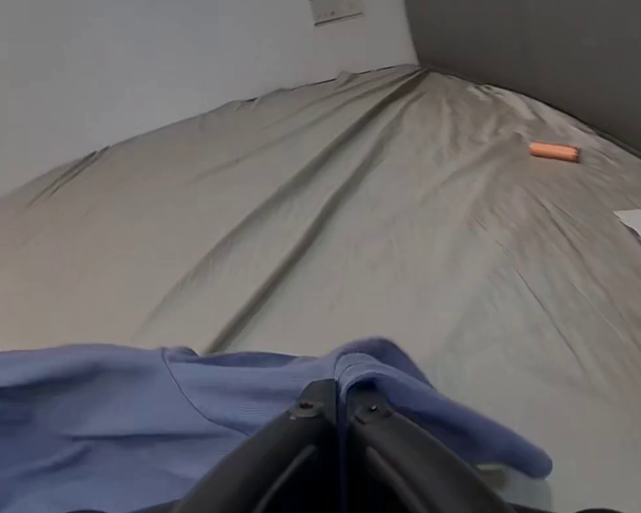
Judging by eye, pixel (386, 238) is 15.4 inches from the camera.
Along the depth axis, pixel (99, 30) lies beyond pixel (536, 288) by 29.3 inches.
The z-distance from the camera to pixel (281, 52) is 45.8 inches.
For pixel (55, 316) versus pixel (597, 255), closer to the camera is pixel (597, 255).
The actual distance between pixel (55, 316) and pixel (386, 238) is close to 17.8 inches.
In the real scene, pixel (536, 288) and pixel (597, 255) are separated by 3.1 inches, point to point.
In this image, the depth of pixel (383, 252) is roughly 14.7 inches.
